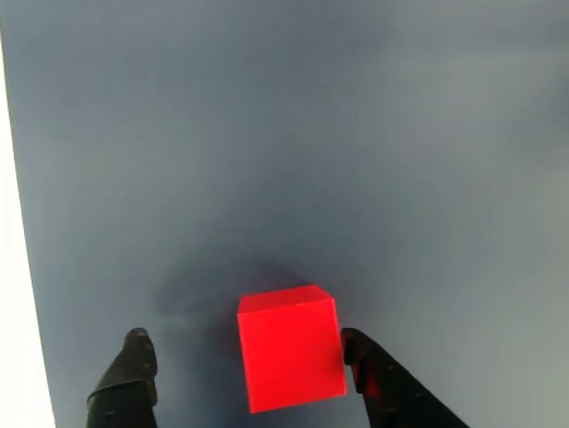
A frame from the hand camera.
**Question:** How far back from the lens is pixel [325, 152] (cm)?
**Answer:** The z-distance from the camera to pixel [325, 152] is 15.8 centimeters.

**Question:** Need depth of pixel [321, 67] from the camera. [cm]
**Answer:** The camera sees pixel [321, 67] at a depth of 15.7 centimeters.

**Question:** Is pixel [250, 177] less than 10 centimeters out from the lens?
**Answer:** No.

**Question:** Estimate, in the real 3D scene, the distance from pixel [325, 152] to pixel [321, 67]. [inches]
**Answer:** Straight-line distance, pixel [325, 152] to pixel [321, 67]: 0.9 inches.

